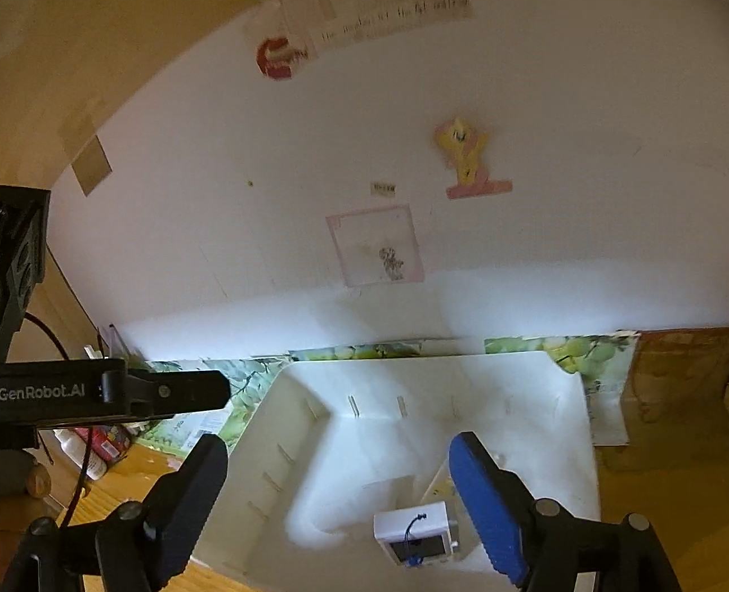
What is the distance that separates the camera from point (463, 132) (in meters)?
0.22

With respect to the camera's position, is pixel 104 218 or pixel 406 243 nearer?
pixel 406 243

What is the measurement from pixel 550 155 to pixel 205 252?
33.2 centimetres

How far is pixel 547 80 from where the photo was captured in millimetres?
182

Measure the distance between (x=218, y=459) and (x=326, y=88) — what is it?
0.817 ft

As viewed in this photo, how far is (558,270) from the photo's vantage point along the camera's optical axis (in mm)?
252

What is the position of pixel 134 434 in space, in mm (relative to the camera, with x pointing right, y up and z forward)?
(-404, -233, 478)

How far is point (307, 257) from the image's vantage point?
313 mm

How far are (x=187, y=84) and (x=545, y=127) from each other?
294 mm

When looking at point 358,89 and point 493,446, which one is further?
point 493,446

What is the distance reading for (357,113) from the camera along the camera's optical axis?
23.4cm

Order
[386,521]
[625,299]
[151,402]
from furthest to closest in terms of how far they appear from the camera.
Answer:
[625,299]
[386,521]
[151,402]

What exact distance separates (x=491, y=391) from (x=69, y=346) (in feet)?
2.13

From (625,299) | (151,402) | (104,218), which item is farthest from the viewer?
(104,218)

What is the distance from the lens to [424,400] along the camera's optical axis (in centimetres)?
35.5

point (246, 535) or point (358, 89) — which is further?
point (246, 535)

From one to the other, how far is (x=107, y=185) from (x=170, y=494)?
413 millimetres

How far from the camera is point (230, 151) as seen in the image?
0.898 ft

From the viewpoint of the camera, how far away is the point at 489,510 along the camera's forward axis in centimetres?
7.5

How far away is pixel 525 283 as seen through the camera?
0.878 feet

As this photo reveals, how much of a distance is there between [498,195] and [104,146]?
41.3 centimetres

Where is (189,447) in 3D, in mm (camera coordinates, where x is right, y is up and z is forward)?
(-255, -216, 426)

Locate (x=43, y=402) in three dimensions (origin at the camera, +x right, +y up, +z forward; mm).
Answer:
(-99, -29, 69)
